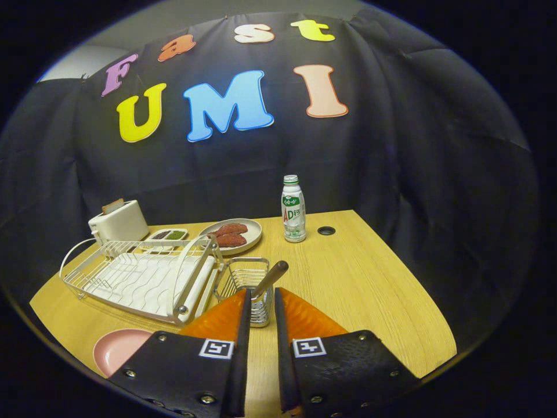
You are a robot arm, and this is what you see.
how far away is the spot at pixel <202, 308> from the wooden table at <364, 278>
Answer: 29.9 cm
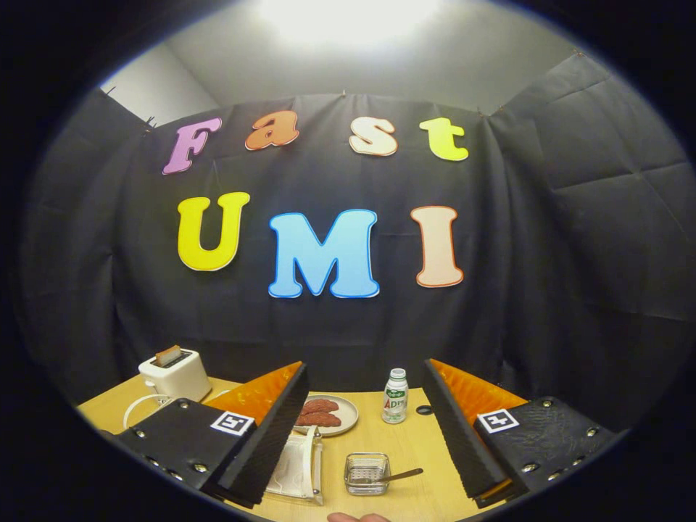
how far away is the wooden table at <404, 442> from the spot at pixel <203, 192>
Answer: 102.1 cm
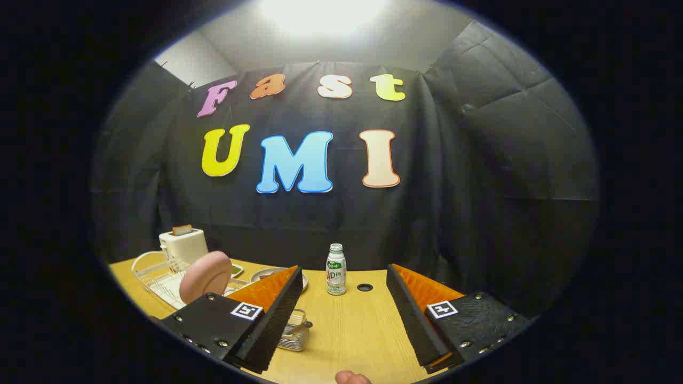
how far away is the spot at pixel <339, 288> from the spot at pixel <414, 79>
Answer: 116.9 cm
